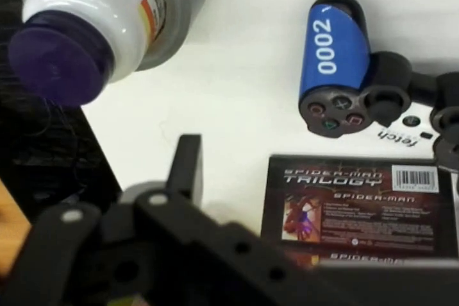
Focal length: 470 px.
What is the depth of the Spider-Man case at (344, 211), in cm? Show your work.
True size ≈ 13.7 cm
Endpoints: (263, 209), (454, 215)
Apparent size = √((454 - 263)² + (215 - 209)²) = 191 px
Depth = focal length · true size / apparent size = 470 · 13.7 / 191 = 33.7 cm
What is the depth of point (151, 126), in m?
0.394
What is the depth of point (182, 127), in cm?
38.9
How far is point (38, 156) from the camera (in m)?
1.745
